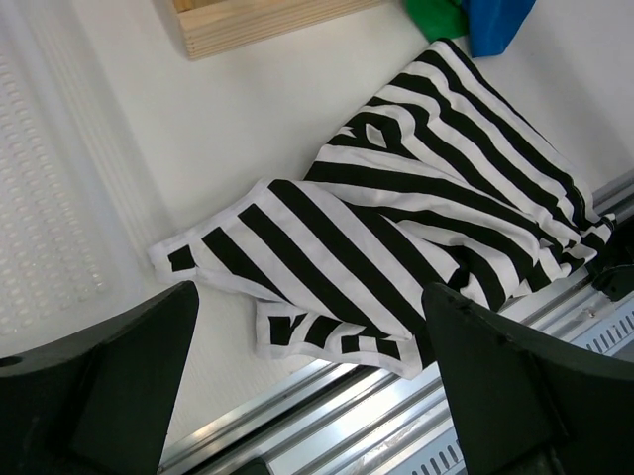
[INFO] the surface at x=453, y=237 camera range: 37.7cm
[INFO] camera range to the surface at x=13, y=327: 32.4cm
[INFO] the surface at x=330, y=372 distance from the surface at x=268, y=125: 25.7cm
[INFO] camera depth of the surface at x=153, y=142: 37.3cm
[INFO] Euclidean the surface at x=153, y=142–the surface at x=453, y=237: 30.7cm
